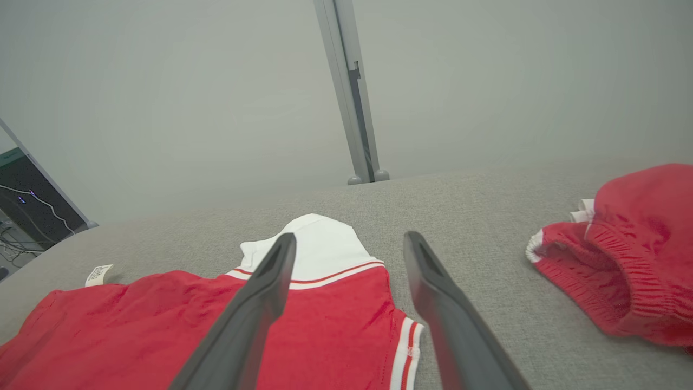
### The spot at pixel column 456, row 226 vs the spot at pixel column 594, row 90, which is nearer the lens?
spot at pixel column 456, row 226

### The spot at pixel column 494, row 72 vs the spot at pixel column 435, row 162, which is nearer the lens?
spot at pixel column 494, row 72

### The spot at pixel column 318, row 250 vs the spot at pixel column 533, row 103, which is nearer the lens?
spot at pixel column 318, row 250

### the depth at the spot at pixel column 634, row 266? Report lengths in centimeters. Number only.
14.3

